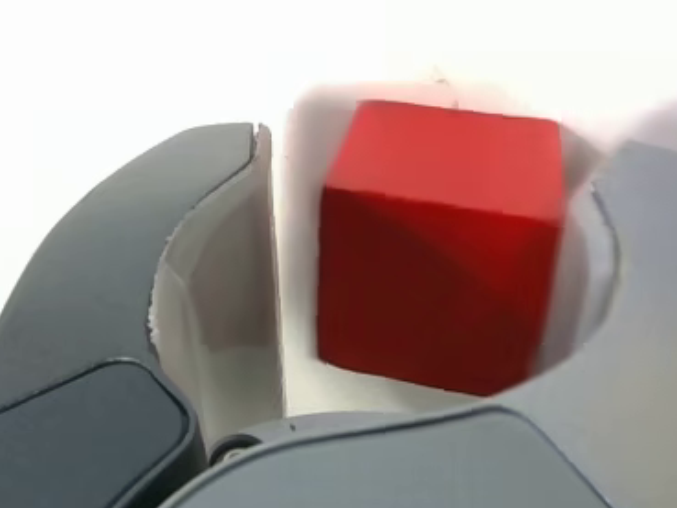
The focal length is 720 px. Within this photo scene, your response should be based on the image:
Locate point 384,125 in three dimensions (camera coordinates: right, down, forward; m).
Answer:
(0.009, -0.025, 0.139)

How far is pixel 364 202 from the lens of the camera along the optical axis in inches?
4.70

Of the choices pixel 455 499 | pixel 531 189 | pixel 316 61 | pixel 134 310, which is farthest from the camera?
pixel 316 61

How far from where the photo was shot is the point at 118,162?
0.568ft

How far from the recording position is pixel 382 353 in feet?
0.439

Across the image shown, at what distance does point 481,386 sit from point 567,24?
2.67 inches

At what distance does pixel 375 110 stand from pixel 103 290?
79mm

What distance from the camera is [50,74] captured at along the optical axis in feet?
0.536

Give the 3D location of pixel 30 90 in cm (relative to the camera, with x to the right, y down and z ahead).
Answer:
(-7.6, -4.0, 16.7)

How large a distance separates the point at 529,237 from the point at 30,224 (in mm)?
138

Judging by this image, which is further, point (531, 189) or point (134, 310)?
point (531, 189)

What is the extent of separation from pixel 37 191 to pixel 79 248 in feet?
0.358

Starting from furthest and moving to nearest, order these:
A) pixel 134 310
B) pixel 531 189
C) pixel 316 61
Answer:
pixel 316 61 > pixel 531 189 > pixel 134 310

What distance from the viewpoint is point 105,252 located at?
0.087 m

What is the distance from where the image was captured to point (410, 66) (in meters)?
0.145

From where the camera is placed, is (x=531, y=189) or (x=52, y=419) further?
(x=531, y=189)

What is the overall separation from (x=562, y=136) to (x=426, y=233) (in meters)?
0.044

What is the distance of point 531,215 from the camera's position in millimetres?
115

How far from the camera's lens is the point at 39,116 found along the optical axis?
0.560ft

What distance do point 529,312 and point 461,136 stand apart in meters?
0.035

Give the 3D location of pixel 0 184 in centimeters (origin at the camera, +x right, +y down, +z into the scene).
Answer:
(-9.2, -1.9, 18.5)

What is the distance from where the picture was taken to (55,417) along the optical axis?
0.069 metres
